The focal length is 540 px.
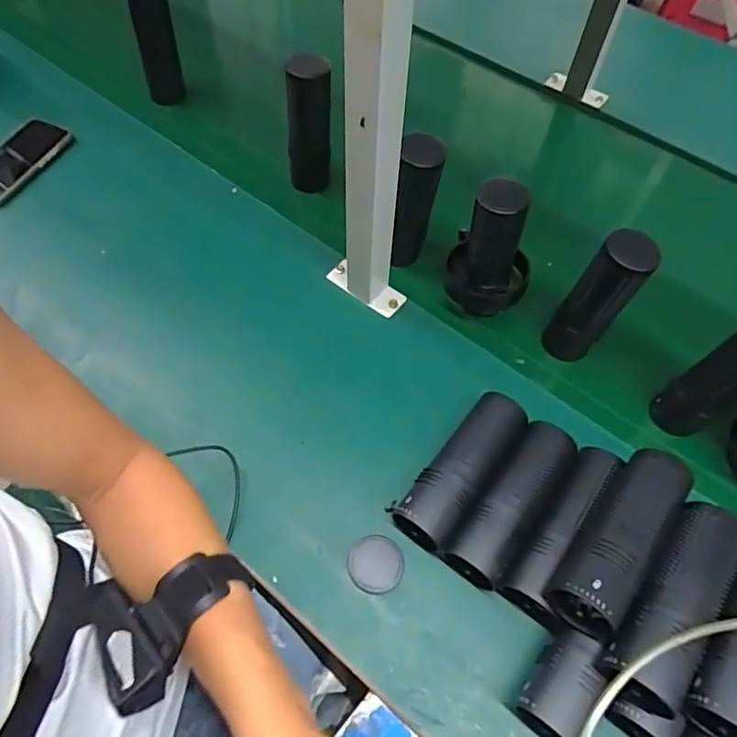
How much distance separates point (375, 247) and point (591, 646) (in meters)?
0.417

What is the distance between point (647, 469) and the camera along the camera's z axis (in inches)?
18.83

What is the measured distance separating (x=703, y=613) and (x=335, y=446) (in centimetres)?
37.0

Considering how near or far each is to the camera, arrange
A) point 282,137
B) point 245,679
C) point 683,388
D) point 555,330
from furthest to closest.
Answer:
point 282,137 > point 555,330 > point 683,388 > point 245,679

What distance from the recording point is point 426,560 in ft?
1.700

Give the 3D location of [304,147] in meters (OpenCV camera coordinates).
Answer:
(-0.084, -0.293, 0.718)

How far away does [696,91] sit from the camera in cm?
111.6

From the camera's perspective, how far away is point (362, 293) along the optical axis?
65.5cm

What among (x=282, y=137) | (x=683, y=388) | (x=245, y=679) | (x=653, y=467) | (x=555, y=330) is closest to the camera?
(x=245, y=679)

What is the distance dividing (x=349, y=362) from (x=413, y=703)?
0.363 metres

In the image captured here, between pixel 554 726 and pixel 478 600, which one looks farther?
pixel 478 600

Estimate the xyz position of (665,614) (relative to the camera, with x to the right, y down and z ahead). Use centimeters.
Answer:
(22.3, 18.5, 40.9)

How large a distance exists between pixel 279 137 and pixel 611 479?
4.074 ft

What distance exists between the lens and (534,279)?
738 mm

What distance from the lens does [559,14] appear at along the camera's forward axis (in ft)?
3.034

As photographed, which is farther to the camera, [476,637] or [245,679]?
[476,637]

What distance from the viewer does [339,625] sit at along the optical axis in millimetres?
483

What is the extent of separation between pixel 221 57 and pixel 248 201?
89.9 centimetres

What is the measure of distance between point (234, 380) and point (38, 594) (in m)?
0.355

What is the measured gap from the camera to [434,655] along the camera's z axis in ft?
1.579

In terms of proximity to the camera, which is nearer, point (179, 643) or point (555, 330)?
point (179, 643)

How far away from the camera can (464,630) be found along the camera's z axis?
0.492 meters

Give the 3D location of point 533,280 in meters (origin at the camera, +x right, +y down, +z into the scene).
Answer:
(0.224, -0.121, 0.739)
